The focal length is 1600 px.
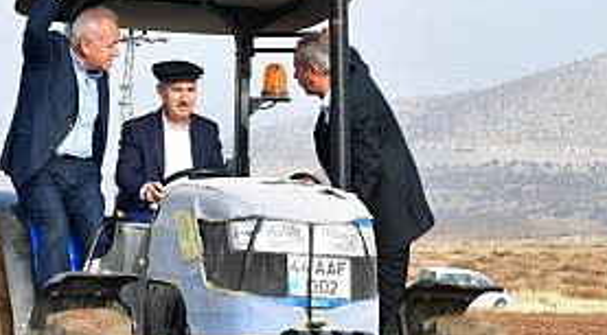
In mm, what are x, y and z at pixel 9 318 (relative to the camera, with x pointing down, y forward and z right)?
(770, 8064, -1496)

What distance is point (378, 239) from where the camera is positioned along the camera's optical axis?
801 cm

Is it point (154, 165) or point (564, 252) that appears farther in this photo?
point (564, 252)

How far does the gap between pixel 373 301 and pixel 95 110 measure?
1901mm

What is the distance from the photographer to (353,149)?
803 cm

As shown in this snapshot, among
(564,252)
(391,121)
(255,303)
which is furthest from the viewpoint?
(564,252)

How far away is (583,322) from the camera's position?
35.8 metres

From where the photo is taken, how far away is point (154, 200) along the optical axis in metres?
7.70

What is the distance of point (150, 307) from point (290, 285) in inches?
37.6

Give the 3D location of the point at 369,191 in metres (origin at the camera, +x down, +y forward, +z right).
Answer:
(0.12, 7.98, 0.33)

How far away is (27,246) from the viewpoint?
8.11m

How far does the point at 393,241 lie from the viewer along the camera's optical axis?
798 centimetres

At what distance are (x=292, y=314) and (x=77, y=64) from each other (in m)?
1.98

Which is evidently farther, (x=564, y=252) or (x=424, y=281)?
(x=564, y=252)

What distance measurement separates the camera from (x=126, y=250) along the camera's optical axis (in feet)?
26.1

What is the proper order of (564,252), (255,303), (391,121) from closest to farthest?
(255,303) → (391,121) → (564,252)

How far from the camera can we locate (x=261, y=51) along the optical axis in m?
8.90

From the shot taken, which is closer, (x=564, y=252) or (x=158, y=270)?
(x=158, y=270)

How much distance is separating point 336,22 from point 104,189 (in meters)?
1.56

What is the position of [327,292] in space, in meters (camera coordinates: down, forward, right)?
(0.55, 7.04, 0.11)

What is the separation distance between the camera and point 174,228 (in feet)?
24.4

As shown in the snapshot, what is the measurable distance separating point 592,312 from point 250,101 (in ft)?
118

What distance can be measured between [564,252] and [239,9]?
7247 centimetres
